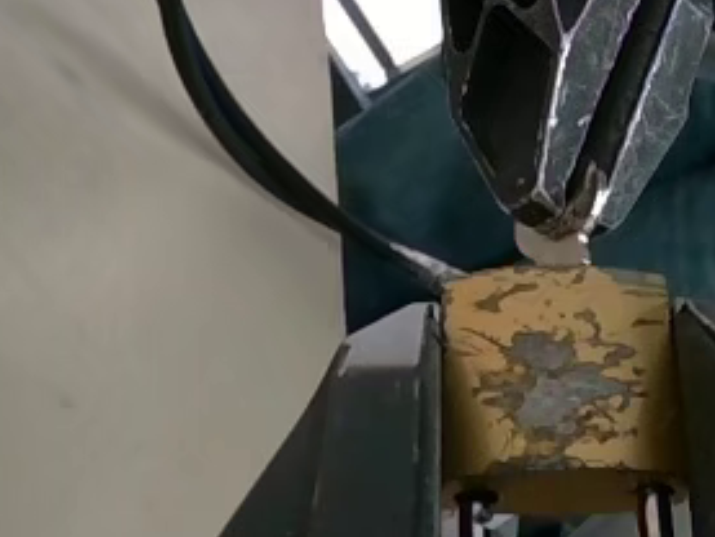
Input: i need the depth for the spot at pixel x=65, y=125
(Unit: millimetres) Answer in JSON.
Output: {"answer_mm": 226}
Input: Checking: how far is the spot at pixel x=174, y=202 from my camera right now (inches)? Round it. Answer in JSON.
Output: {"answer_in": 10}
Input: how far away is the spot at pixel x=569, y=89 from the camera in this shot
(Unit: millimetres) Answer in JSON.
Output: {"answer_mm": 109}
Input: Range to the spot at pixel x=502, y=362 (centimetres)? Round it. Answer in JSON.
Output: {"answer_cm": 9}
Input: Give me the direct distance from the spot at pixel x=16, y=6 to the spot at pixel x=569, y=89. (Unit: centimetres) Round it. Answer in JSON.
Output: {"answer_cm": 16}
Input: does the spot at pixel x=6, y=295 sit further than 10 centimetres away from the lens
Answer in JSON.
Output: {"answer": true}
